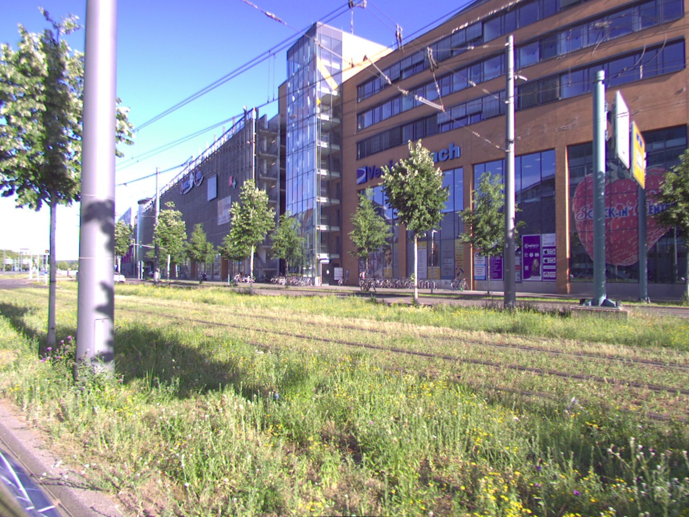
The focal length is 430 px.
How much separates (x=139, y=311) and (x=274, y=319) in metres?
6.66

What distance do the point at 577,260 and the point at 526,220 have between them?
4.62 metres

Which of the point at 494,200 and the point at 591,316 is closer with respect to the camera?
the point at 591,316

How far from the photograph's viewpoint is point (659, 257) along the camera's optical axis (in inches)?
1197

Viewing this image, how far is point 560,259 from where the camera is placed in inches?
1200

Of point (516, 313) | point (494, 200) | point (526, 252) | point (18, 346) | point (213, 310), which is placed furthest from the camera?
point (526, 252)

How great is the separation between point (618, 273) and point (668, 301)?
462 inches

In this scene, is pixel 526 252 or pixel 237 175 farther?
pixel 237 175

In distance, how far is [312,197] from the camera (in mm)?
49114

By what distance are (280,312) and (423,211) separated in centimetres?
682

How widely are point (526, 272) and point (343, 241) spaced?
73.7 ft

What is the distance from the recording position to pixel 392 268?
43348 mm

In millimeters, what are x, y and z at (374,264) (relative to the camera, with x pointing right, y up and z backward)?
(3226, -612, -45661)

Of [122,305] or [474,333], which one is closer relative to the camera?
[474,333]

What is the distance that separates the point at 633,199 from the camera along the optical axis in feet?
91.1

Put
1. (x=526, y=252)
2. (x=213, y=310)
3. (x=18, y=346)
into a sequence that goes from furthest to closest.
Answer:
(x=526, y=252) → (x=213, y=310) → (x=18, y=346)

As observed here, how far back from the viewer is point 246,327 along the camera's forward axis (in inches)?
505

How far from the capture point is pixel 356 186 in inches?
1889

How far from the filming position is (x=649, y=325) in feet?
34.9

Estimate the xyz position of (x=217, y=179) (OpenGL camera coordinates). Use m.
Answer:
(-21.40, 12.88, -72.86)

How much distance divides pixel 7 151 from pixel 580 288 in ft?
104

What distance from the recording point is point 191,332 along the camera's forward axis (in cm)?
1199

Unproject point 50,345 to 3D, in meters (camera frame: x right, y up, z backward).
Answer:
(-5.14, -1.47, -7.61)
